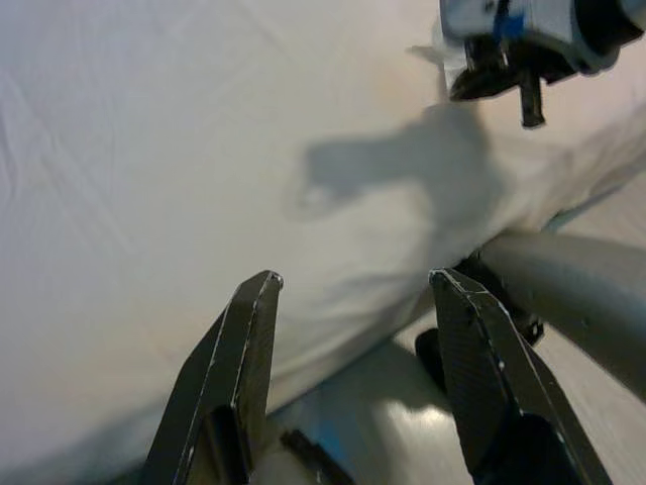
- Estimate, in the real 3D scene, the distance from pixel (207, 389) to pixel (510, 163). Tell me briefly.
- Around 13.2 in, point to point.
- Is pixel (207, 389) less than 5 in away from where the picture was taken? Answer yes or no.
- Yes.
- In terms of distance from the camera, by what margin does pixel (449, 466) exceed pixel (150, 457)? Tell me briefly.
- Approximately 21.1 in.
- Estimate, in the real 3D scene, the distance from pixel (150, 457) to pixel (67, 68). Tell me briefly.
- My estimate is 16.7 in.
